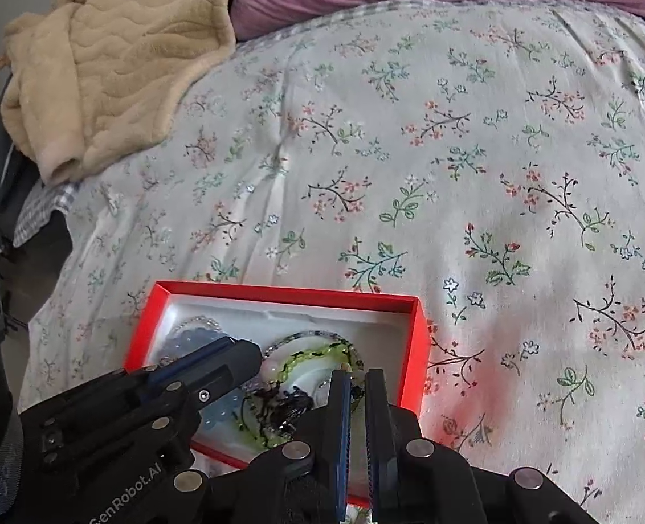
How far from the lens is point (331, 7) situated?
0.468 metres

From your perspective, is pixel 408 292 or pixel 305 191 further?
pixel 305 191

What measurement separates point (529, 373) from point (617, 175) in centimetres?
17.8

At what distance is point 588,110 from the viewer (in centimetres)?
22.9

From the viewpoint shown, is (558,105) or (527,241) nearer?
(527,241)

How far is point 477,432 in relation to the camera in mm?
161

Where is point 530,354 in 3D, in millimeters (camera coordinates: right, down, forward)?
(119, 52, 171)

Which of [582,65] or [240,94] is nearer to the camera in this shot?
[582,65]

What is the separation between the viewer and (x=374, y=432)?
84 millimetres

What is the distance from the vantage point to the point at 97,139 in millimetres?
572

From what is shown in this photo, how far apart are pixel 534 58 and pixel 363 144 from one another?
20.4 cm

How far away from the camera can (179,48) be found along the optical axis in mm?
526

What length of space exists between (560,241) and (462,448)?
149 millimetres

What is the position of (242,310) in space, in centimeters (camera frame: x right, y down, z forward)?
(-5.0, 2.9, 21.4)

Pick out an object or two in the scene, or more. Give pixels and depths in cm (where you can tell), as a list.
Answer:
- red jewelry box [417,350]: 15.6 cm
- green bead strand [306,353]

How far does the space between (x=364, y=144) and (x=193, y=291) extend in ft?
0.640

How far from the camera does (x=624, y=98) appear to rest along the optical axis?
21.4cm

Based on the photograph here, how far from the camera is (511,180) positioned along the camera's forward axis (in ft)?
0.762
